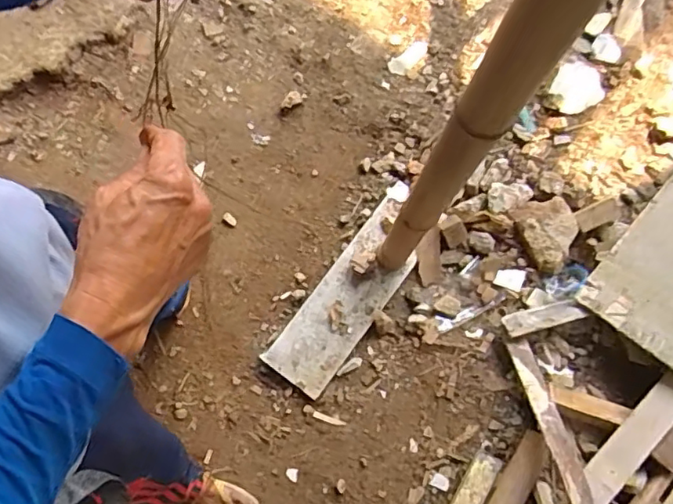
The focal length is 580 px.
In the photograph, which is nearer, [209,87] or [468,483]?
[468,483]

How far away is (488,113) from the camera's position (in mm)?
612

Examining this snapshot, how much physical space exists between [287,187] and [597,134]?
775mm

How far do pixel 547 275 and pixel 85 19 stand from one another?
1.284m

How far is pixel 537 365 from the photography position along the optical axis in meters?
1.280

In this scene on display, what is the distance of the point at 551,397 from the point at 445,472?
0.282m

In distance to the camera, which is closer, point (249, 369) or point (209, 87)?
point (249, 369)

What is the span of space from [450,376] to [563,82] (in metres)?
0.768

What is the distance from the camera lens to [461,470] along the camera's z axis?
4.211 feet

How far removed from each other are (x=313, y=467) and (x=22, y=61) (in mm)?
1160

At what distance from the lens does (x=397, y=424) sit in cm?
130.0

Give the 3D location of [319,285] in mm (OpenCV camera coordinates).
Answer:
(-40, 77, 1336)

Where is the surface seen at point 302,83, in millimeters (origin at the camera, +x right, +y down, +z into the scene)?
(-87, -424, 1450)

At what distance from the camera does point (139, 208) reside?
1.167ft

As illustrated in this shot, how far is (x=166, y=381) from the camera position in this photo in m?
1.288

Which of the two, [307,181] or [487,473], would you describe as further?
[307,181]

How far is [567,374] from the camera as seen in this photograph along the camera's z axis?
132.6cm

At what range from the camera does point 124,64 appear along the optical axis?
56.85 inches

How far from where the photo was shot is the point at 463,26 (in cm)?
147.7

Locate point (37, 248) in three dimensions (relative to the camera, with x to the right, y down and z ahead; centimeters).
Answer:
(-19.3, -0.2, 36.8)

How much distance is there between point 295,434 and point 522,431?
0.505 meters
